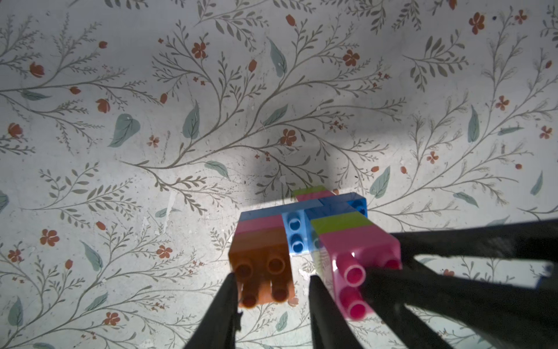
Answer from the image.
[request] What is the current distance between the fingertips and the orange end brick at (262,250)?
[reply] 1.7cm
